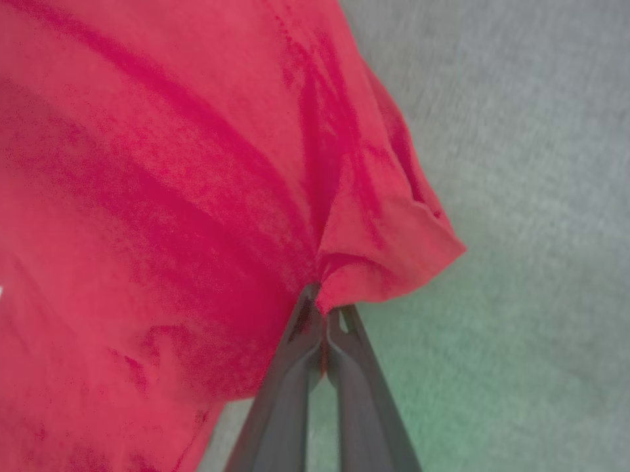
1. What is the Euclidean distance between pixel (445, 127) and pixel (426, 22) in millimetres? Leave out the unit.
38
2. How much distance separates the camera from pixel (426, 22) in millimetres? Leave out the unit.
111
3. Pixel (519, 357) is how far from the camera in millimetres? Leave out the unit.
112
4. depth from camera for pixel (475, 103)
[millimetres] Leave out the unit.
110
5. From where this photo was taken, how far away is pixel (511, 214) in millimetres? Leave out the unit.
110
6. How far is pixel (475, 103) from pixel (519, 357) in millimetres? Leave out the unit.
90
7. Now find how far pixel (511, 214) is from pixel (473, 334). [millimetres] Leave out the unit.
44
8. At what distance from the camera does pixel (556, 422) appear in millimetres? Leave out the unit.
113
